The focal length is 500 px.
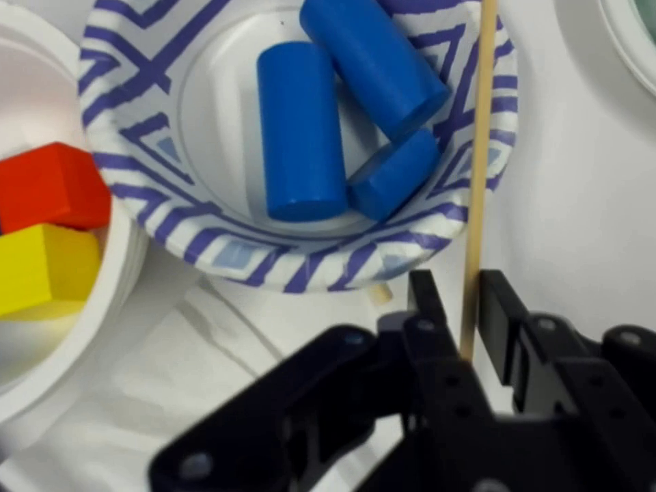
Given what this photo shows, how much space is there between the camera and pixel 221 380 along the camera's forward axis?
20.9 cm

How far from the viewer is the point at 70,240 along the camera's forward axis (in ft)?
0.659

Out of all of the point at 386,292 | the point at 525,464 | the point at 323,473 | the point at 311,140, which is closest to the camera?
the point at 525,464

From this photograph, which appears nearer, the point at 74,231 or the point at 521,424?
the point at 521,424

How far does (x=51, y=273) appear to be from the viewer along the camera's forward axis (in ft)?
0.625

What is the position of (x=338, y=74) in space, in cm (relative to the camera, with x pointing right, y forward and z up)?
(0.5, 20.5, 7.0)

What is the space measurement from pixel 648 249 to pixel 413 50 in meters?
0.122

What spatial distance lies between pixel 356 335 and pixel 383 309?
0.288 feet

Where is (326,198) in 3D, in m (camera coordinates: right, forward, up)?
(0.000, 0.182, 0.017)

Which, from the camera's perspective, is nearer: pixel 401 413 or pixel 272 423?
pixel 272 423

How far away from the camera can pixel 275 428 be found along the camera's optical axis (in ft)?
0.300

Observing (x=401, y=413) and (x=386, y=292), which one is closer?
(x=401, y=413)

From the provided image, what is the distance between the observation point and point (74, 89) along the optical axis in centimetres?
19.2

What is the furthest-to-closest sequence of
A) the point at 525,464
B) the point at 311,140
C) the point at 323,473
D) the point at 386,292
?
the point at 386,292, the point at 311,140, the point at 323,473, the point at 525,464

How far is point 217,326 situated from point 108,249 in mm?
61

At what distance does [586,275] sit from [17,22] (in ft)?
0.738

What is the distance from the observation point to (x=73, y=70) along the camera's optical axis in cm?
17.4

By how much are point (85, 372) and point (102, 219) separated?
0.215ft

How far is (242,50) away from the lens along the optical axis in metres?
0.227

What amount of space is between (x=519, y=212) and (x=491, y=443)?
0.141m

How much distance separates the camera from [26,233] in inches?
7.58

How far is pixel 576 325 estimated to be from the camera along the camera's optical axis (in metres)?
0.193

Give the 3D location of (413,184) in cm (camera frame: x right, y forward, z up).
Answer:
(3.2, 18.8, 2.3)
